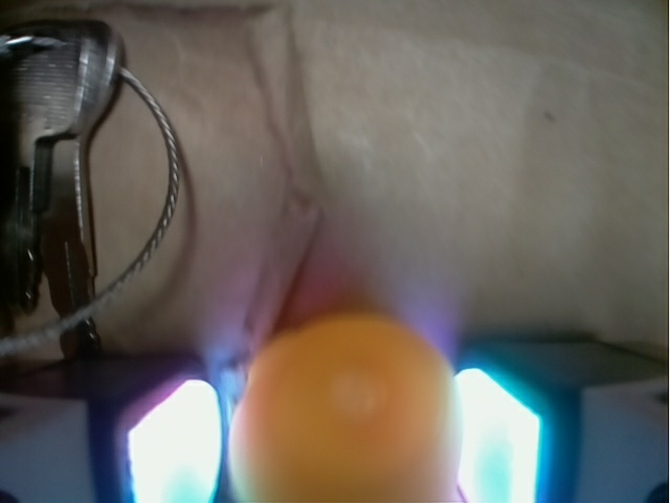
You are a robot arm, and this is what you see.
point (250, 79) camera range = 5.5 centimetres
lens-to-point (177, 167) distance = 5.6 centimetres
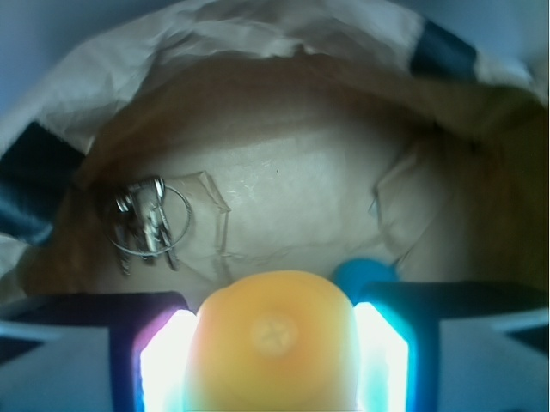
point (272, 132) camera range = 17.6 centimetres
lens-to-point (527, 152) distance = 10.1 centimetres
